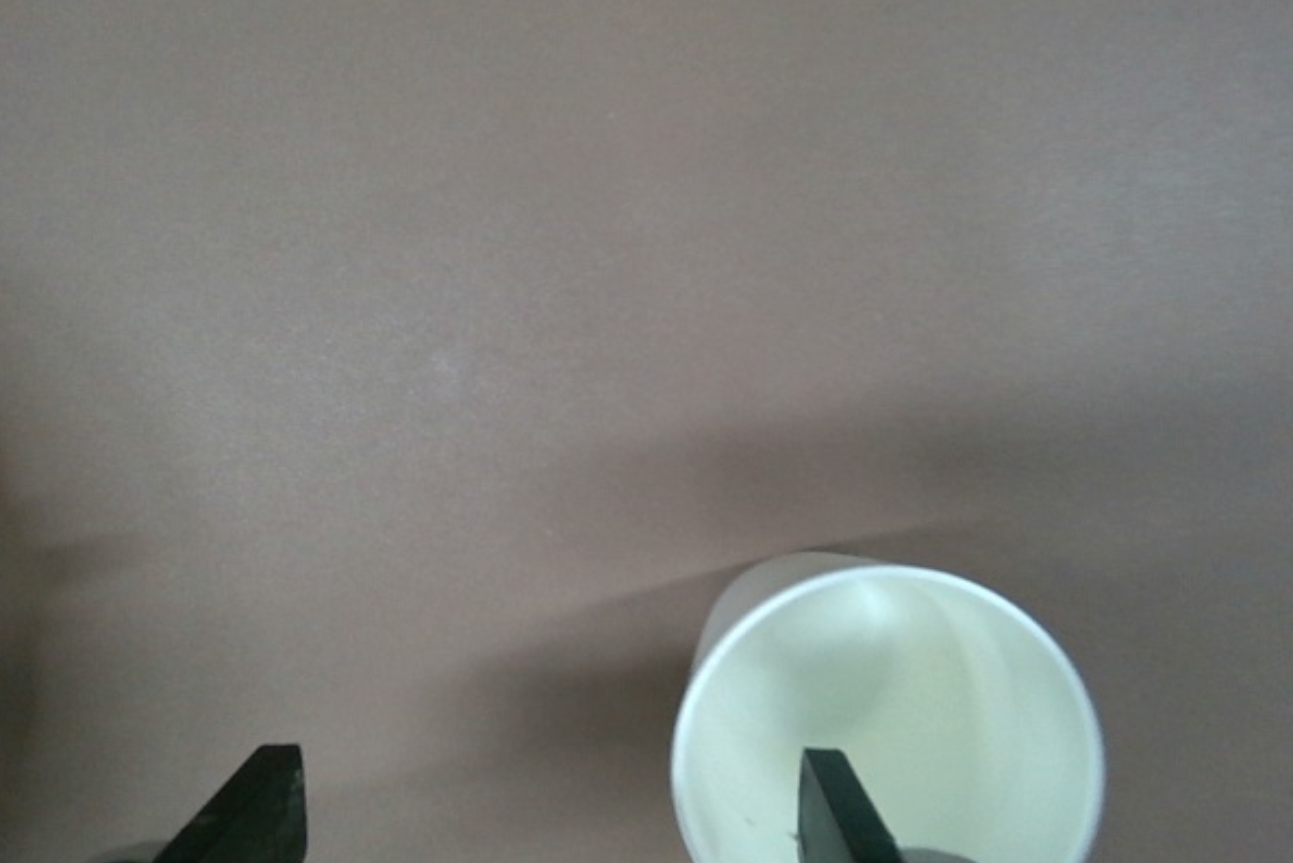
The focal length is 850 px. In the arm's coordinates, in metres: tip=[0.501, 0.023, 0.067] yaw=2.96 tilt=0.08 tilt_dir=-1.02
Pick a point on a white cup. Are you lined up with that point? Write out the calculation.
White cup: at (905, 668)
Where the gripper would land: (583, 690)
Error right in the image ≈ 0.088 m
Error up in the image ≈ 0.007 m
Image right, in the arm's axes = (cos(yaw), sin(yaw)) = (cos(2.96), sin(2.96)) = (-0.984, 0.181)
Image up, in the arm's axes = (-sin(yaw), cos(yaw)) = (-0.181, -0.984)
Move = error right · image right + error up · image up = 0.088 · (-0.984, 0.181) + 0.007 · (-0.181, -0.984) = (-0.088, 0.009) m
Goal = tip + move = (0.501, 0.023) + (-0.088, 0.009) = (0.413, 0.032) m
Distance to move = √((-0.088)² + 0.009²) = 0.088 m
Lined up (within 0.02 m)? 0.088 ≥ 0.02, so no
